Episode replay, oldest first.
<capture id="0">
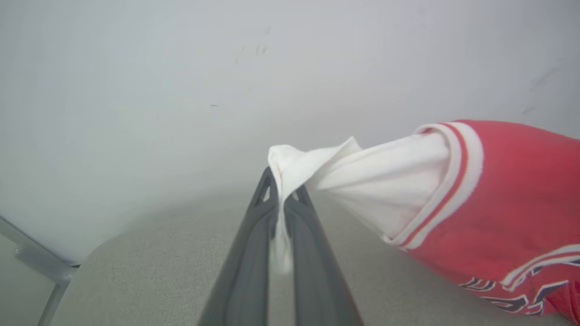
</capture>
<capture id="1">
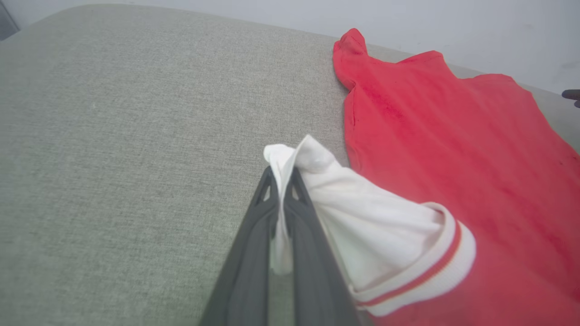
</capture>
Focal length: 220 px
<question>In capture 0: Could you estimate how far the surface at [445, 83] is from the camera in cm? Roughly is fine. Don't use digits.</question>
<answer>Forty-seven centimetres</answer>
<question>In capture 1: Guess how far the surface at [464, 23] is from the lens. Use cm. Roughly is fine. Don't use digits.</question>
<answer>Forty-nine centimetres</answer>
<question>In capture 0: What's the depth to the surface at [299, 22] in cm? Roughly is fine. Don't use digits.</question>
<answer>Thirty-eight centimetres</answer>
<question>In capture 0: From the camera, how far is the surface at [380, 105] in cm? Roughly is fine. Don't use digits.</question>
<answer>Forty-nine centimetres</answer>
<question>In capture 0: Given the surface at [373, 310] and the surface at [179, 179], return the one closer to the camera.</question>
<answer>The surface at [373, 310]</answer>
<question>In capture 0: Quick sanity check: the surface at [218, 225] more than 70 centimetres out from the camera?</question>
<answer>No</answer>
